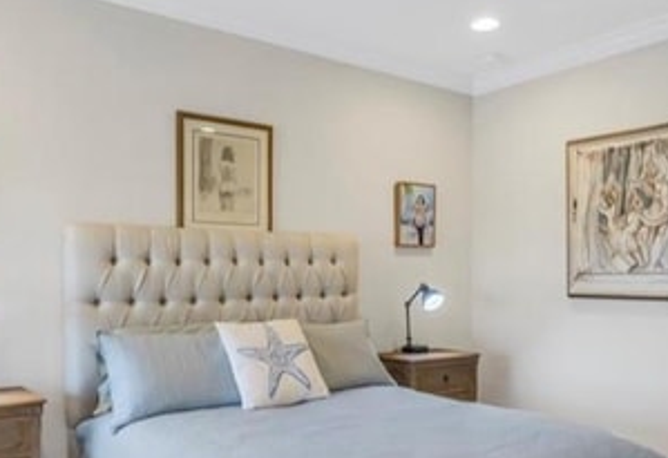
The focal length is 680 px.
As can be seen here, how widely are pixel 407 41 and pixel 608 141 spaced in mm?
1313

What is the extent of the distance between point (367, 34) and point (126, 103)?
1.44m

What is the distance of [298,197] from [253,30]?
932 millimetres

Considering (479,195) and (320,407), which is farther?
(479,195)

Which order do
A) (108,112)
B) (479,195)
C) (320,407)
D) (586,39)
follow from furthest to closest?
1. (479,195)
2. (586,39)
3. (108,112)
4. (320,407)

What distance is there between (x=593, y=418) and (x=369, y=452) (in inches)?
94.5

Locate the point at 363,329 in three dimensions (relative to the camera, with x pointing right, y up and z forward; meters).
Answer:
(0.16, -0.56, 3.70)

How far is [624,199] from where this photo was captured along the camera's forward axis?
3887 millimetres

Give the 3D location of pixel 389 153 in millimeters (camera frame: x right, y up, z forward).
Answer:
(374, 474, 4554)

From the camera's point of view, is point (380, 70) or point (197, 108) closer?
point (197, 108)

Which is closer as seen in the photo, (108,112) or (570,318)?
(108,112)

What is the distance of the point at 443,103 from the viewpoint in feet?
16.0

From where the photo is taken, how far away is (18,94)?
10.6ft

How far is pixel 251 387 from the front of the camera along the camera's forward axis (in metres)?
2.96

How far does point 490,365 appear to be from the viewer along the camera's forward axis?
467 centimetres

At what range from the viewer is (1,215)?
10.3 feet

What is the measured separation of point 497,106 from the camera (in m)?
4.83

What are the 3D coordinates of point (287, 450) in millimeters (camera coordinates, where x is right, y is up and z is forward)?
(-153, -734, 2185)

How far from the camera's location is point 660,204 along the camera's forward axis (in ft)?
12.2

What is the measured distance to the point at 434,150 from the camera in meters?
4.79

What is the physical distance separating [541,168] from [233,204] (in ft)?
6.63

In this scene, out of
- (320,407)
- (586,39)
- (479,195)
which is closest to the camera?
(320,407)

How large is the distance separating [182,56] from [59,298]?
1.39 m
